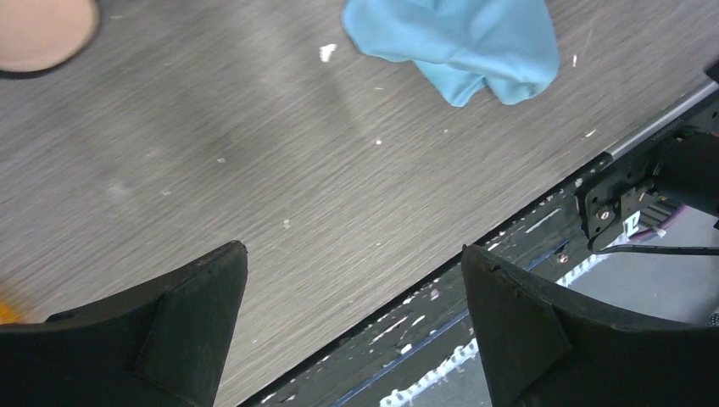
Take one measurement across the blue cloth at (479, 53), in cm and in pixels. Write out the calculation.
Actual span: about 10.6 cm
Endpoints: (363, 53), (558, 53)
Apparent span = 558 - 363 = 195 px
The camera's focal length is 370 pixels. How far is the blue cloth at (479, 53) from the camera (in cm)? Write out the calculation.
Distance from the camera = focal length * actual span / apparent span = 370 * 10.6 / 195 = 20.1 cm
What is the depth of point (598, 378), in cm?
6.5
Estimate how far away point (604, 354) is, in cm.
6.4
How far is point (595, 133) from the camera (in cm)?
30.3
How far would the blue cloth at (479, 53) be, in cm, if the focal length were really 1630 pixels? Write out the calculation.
Distance from the camera = focal length * actual span / apparent span = 1630 * 10.6 / 195 = 88.6 cm
